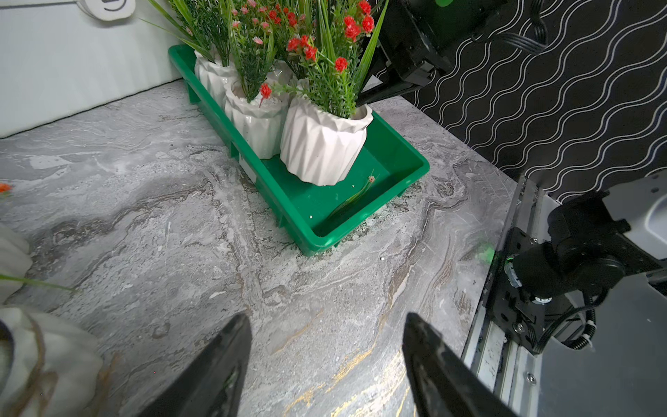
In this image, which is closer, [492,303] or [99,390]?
[99,390]

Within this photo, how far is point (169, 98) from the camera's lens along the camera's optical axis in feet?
1.226

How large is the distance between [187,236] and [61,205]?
12.6cm

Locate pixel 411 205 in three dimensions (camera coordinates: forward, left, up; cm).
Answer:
(39.6, -13.9, -1.3)

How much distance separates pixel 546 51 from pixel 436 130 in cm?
22.3

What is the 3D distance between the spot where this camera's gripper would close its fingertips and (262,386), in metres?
0.170

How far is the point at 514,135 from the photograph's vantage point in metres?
0.536

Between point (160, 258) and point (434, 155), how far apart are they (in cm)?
49.9

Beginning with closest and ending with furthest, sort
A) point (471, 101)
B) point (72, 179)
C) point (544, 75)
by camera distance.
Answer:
1. point (72, 179)
2. point (544, 75)
3. point (471, 101)

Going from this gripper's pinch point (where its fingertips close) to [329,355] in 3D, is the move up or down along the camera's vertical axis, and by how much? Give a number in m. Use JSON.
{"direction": "down", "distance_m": 0.101}

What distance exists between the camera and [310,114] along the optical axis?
0.233 m

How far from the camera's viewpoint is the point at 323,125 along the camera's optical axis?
0.763 ft

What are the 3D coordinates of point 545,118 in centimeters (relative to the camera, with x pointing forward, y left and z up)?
(48.6, -45.2, 15.4)

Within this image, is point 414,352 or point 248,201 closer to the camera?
point 414,352

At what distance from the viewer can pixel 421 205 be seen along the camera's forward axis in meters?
0.403

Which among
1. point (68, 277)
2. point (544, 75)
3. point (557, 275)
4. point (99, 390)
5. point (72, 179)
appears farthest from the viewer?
point (544, 75)

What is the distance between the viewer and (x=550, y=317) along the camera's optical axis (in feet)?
1.077

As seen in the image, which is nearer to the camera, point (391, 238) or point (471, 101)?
point (391, 238)

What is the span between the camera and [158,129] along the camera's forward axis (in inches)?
13.20

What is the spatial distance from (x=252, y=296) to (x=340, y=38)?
243mm

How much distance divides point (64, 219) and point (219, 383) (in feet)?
0.961

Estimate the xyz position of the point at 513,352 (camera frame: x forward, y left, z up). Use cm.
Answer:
(29.7, -23.5, -18.5)

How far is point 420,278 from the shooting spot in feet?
1.054

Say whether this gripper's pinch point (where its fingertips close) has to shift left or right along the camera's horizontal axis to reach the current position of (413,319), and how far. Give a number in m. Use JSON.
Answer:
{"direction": "right", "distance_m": 0.033}

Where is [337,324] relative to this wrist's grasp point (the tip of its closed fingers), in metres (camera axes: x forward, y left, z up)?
(0.162, -0.009, -0.080)

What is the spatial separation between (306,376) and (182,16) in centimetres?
40.9

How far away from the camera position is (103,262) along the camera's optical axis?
22.8 centimetres
